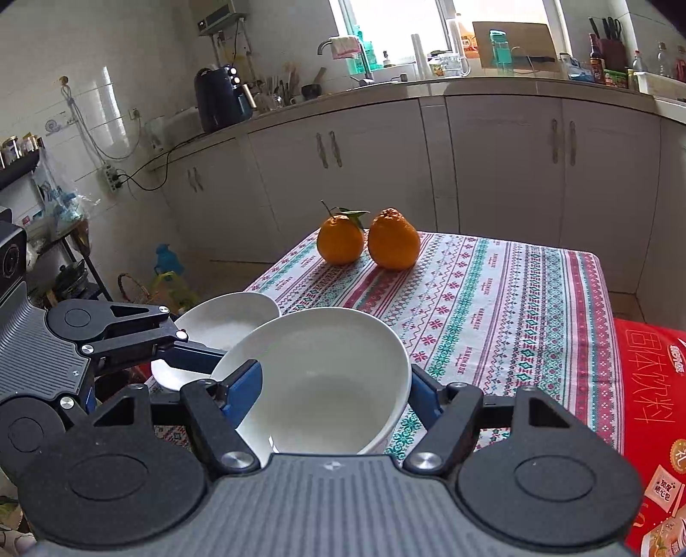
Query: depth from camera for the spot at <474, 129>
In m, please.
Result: around 0.835 meters
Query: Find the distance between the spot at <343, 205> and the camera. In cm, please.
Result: around 124.8 centimeters
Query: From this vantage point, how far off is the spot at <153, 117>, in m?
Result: around 1.545 meters
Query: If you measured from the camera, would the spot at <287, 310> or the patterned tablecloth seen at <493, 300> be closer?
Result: the patterned tablecloth seen at <493, 300>
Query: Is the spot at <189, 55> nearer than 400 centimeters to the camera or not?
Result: yes
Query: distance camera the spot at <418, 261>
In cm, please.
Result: around 49.2 centimeters
